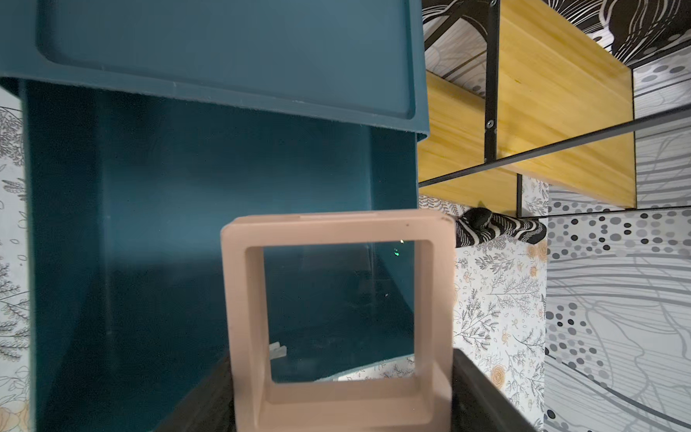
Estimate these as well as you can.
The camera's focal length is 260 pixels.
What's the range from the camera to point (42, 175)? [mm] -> 106
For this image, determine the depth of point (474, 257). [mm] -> 484
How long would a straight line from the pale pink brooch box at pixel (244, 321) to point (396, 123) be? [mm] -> 126
